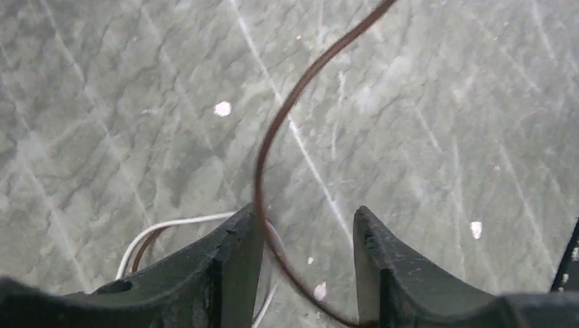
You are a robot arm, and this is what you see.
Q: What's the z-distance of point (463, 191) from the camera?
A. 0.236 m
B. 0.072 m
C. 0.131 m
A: A
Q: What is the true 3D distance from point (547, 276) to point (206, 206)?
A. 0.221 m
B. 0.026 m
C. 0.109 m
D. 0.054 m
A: A
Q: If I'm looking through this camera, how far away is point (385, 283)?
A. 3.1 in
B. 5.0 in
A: A
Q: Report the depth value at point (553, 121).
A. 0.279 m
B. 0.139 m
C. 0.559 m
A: A
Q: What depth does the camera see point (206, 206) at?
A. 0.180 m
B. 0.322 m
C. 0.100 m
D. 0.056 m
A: A
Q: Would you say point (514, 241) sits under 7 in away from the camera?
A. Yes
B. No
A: B
